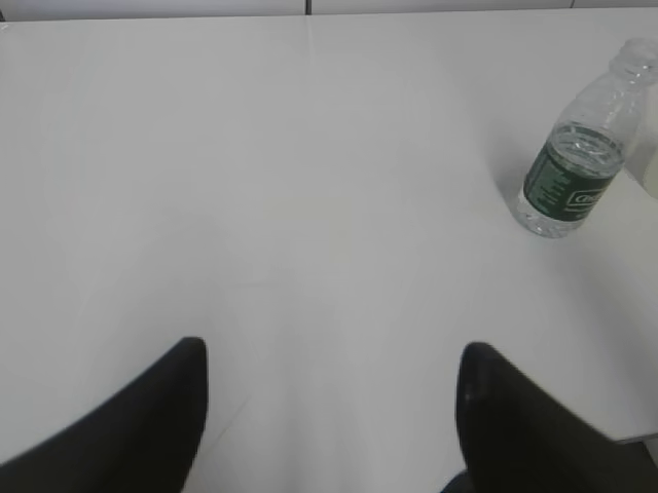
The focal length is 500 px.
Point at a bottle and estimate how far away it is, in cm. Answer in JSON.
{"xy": [577, 163], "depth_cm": 34.6}
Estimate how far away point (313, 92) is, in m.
0.526
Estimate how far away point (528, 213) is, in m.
0.402
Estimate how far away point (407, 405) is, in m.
0.316
